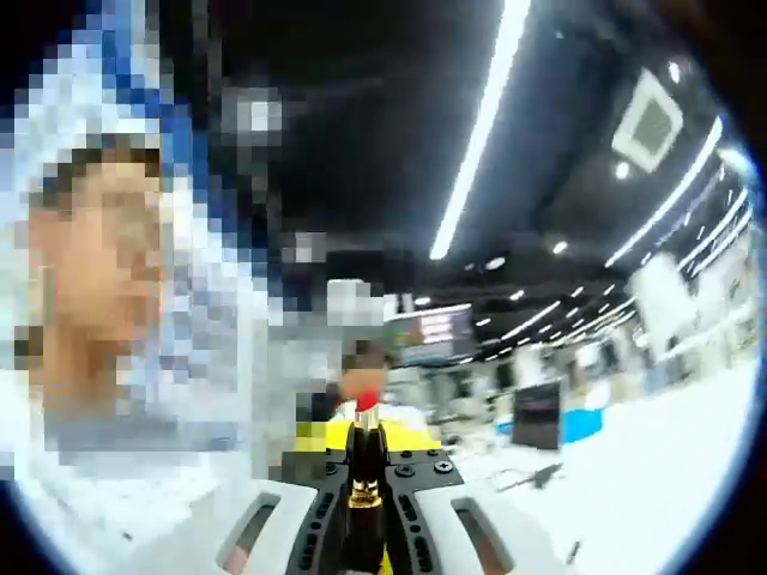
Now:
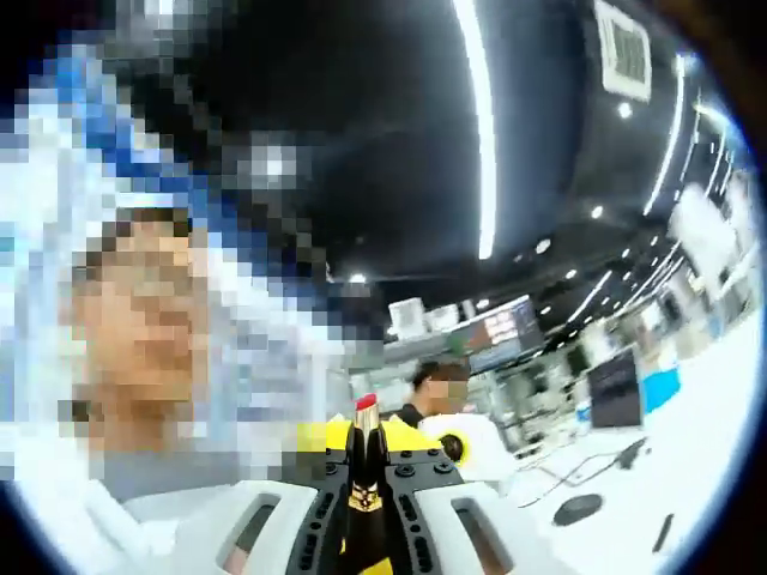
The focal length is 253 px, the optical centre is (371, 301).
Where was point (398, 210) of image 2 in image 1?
[365, 189]
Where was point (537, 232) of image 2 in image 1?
[495, 248]
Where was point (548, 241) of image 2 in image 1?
[503, 259]
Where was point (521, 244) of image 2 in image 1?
[477, 255]
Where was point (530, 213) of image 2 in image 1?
[493, 228]
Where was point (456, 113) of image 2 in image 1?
[453, 115]
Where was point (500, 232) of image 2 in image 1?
[459, 238]
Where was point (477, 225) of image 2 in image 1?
[437, 224]
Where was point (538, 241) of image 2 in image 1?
[493, 256]
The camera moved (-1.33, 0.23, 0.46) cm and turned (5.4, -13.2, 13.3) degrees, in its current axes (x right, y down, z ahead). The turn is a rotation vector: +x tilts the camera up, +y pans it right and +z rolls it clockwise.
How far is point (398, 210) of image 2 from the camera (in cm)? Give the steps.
Same point in image 1: (365, 189)
Lens distortion: too large to triangulate
Estimated depth ≈ 236.7 cm
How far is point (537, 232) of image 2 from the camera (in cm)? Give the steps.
Same point in image 1: (495, 248)
Lens distortion: too large to triangulate
Estimated depth ≈ 268.6 cm
